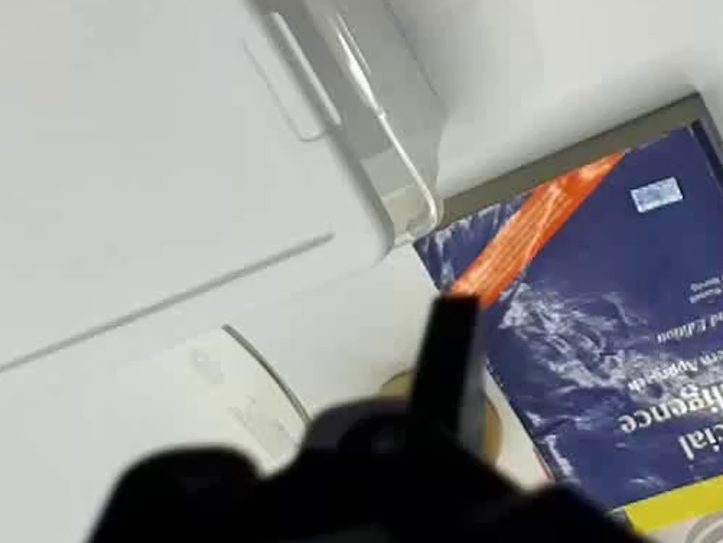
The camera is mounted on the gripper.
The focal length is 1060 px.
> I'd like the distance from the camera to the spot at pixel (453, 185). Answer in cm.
64.7 cm
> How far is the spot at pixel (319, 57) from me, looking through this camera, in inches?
20.8 in
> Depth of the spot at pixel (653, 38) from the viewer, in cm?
56.2 cm
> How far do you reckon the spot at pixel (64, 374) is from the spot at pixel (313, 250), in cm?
18.6 cm
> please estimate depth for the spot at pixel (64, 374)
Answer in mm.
651 mm
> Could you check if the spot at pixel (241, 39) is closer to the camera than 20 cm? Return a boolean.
False
